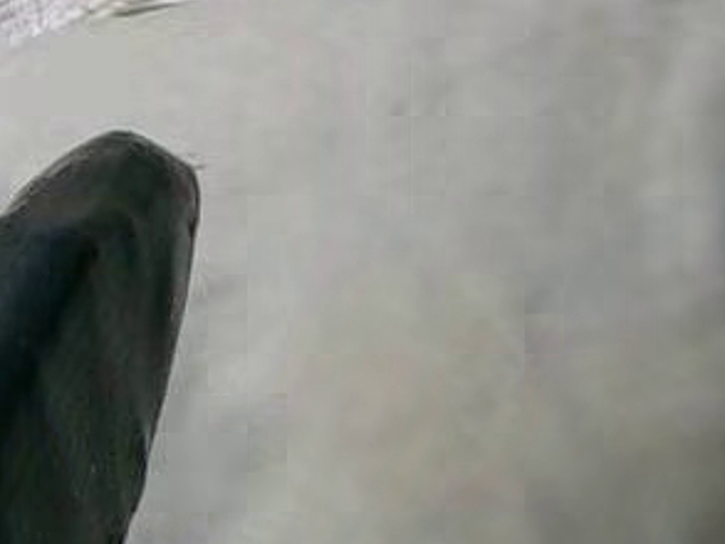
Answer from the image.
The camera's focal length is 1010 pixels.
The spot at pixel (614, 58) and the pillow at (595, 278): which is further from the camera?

It would be the spot at pixel (614, 58).

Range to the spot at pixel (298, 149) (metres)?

0.251 m or so.

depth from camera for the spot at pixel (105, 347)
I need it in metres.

0.080 m, roughly.

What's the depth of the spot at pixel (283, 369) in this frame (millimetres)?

Looks like 204 mm.

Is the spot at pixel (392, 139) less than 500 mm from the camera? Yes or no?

yes

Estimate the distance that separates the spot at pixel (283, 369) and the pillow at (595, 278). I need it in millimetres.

roughly 68 mm

